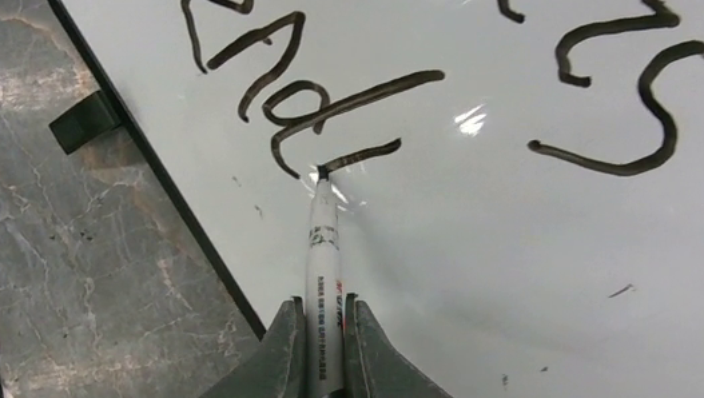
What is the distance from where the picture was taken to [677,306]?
0.158 metres

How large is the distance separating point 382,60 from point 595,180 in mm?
67

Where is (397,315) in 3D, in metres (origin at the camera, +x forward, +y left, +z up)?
(0.193, -0.015, -0.040)

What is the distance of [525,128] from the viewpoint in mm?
160

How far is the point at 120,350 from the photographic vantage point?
22.9 cm

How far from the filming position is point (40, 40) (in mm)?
229

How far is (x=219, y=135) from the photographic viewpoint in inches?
7.81

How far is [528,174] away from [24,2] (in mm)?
201

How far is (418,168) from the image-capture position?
0.175m

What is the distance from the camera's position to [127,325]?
0.230m

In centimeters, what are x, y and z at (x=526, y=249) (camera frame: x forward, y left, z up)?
(16.9, -5.1, -1.5)

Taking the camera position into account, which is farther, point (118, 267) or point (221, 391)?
point (118, 267)

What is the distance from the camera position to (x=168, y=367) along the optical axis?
233mm

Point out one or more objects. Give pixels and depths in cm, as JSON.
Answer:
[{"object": "white marker", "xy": [321, 253], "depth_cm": 15.8}]

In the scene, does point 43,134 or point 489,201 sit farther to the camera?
point 43,134

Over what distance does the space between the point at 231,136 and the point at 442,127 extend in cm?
7.2

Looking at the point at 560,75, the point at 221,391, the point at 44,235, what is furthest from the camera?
the point at 44,235

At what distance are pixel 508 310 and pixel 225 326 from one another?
121 mm
